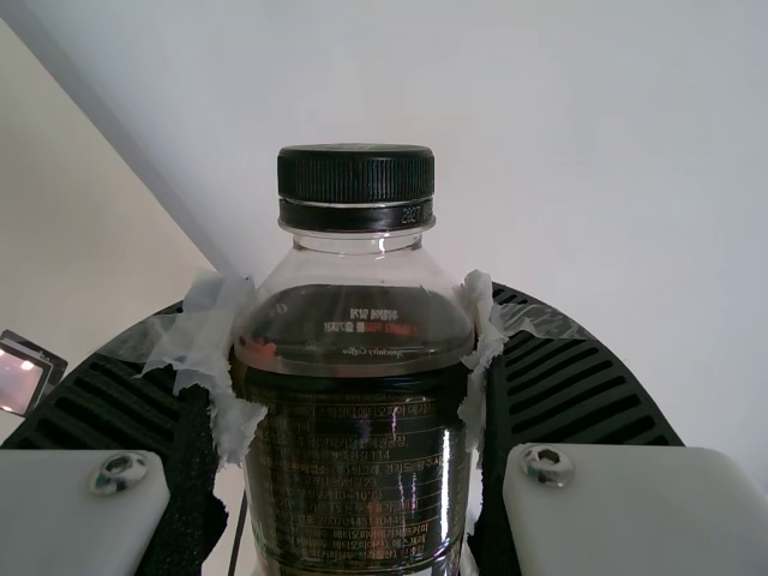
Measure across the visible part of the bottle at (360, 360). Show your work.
Actual size ≈ 4.8 cm
Edge pixels: (233, 360), (459, 360)
Apparent size = 459 − 233 = 226 px
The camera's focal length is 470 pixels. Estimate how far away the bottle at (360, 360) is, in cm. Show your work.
Depth = focal length × actual size / apparent size = 470 × 4.8 / 226 = 10.0 cm
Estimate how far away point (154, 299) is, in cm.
45.7
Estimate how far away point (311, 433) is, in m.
0.09
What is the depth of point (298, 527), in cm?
10.1
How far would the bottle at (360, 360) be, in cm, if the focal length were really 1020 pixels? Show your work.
Depth = focal length × actual size / apparent size = 1020 × 4.8 / 226 = 21.7 cm
